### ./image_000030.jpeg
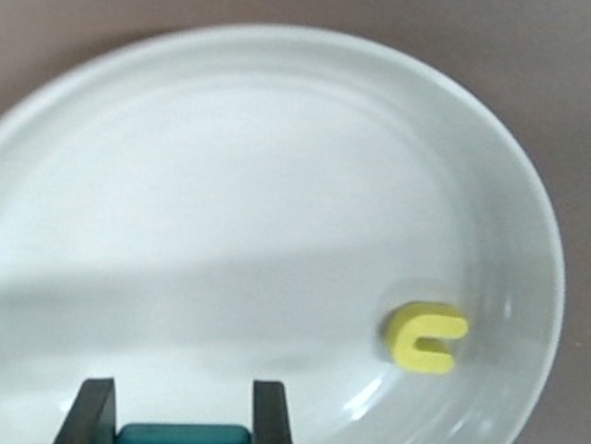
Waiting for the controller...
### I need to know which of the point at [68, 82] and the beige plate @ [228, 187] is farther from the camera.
beige plate @ [228, 187]

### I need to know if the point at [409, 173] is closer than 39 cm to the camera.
yes

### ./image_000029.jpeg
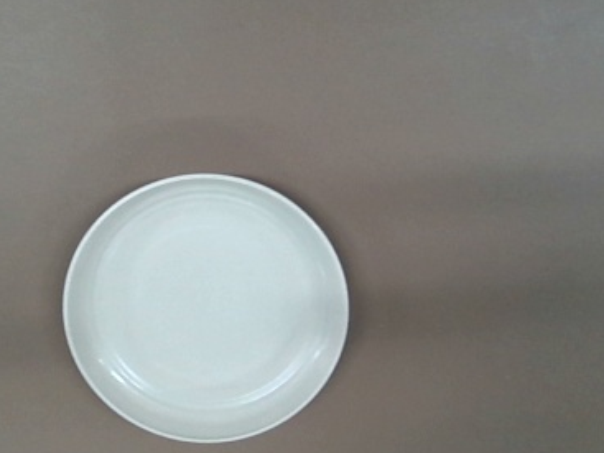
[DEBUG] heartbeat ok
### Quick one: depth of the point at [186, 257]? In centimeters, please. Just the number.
45.1

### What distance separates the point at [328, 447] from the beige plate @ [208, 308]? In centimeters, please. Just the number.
14.9

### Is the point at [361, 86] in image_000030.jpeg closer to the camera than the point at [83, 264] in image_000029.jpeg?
yes

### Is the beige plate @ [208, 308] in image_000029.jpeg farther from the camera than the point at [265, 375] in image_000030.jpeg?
yes

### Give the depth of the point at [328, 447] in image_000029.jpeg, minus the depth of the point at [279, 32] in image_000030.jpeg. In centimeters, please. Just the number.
31.5

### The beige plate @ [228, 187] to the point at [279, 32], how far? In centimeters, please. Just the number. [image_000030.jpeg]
5.2

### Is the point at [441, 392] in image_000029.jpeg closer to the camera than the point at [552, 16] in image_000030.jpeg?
no

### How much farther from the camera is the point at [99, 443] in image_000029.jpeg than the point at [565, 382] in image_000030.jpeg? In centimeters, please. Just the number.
20.0

